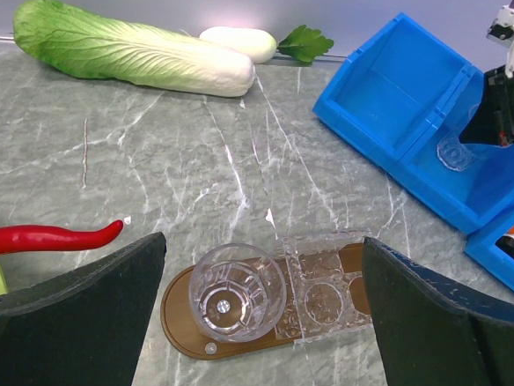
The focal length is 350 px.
Sideways move to line up with the red chili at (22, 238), please. I need it in cm. Roughly is fine. Digits only. Count right as positive.
-19
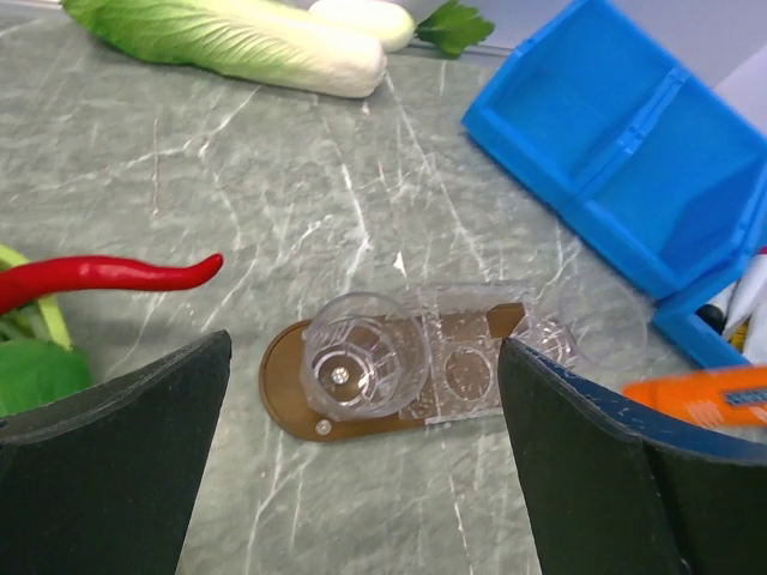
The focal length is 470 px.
Sideways move to line up with the orange toothpaste, please. I need it in cm. Roughly is fine. Digits only. Positive means right.
+18
